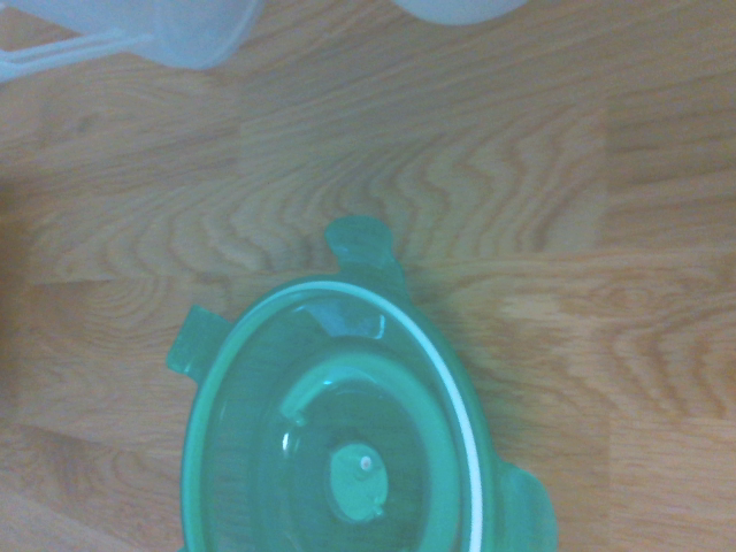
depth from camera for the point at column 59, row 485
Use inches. approx. 18.4 in
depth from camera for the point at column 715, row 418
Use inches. approx. 7.9 in
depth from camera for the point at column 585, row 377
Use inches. approx. 9.0 in
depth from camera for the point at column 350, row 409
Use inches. approx. 11.2 in
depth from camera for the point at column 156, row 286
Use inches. approx. 16.0 in
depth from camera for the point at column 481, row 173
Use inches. approx. 10.4 in
